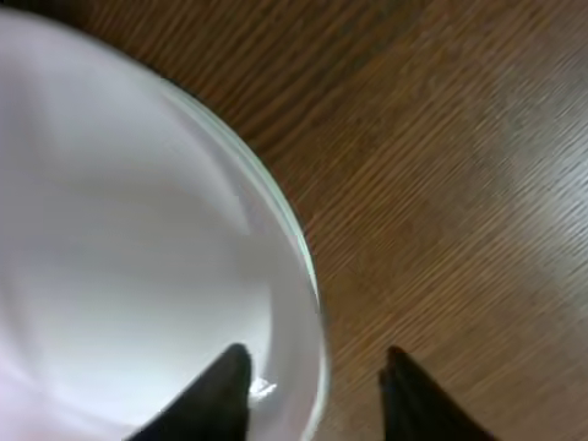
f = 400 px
The depth of the spot at (489, 119) is 138 mm.
Between the top plate at (86, 221) and the bare wooden table at (538, 184), the one that lies farther from the camera is the top plate.
The spot at (295, 189) has a depth from the camera of 154 mm.
From the look of it, the spot at (335, 39) is 136 mm from the camera.
The range from the camera to the spot at (241, 234) is 160 mm.
